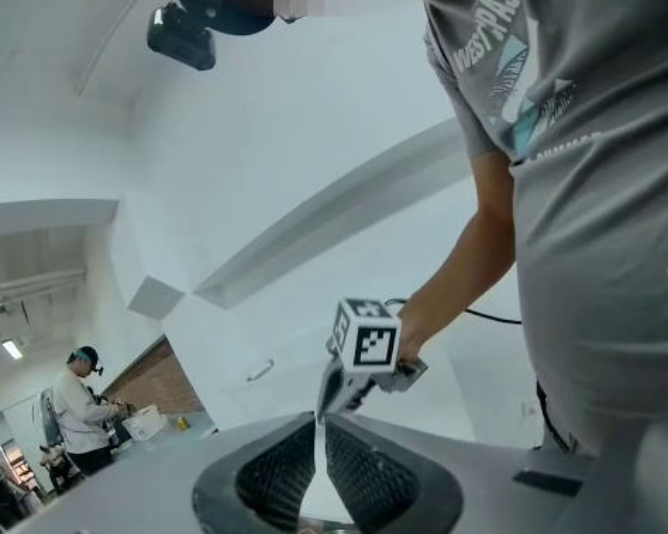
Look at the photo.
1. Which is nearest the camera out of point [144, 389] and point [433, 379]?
Point [433, 379].
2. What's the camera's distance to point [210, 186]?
79.3 cm.
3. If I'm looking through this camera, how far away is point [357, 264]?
78.4 cm.
